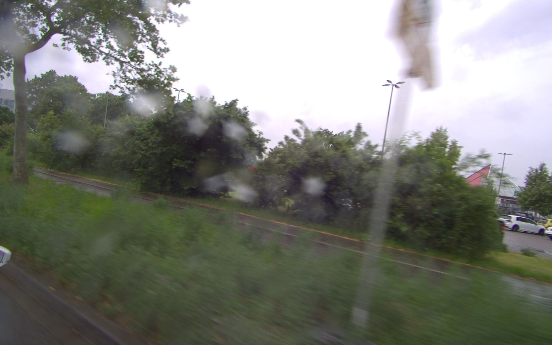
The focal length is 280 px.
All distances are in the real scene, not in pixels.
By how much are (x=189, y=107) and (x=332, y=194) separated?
26.5 ft

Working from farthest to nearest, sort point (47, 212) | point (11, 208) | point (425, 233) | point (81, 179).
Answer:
point (81, 179)
point (425, 233)
point (47, 212)
point (11, 208)

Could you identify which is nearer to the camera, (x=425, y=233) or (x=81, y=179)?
(x=425, y=233)

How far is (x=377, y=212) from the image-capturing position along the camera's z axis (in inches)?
384

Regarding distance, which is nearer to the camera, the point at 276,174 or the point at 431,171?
the point at 431,171

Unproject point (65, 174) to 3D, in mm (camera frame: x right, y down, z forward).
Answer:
(-13684, -338, 18359)

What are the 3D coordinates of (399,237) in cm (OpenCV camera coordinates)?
(397, 178, 922)

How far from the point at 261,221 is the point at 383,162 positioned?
497cm

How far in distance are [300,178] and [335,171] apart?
1.49 m

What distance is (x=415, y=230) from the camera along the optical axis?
8945 mm

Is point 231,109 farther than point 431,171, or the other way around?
point 231,109

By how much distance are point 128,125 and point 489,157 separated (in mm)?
15304

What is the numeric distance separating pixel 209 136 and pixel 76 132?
10991 millimetres

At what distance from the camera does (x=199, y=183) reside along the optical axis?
13.7 m

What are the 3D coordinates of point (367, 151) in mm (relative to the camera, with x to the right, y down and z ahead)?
(3519, -1065, 11040)

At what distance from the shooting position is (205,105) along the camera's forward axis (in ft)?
46.0

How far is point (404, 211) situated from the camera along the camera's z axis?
9173 millimetres

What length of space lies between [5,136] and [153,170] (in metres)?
31.9

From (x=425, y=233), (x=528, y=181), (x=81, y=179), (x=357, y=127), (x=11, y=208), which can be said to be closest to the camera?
(x=11, y=208)

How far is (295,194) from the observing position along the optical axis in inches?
436

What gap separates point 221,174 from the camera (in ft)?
46.7

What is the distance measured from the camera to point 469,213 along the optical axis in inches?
316

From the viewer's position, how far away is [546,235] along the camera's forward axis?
76.6ft
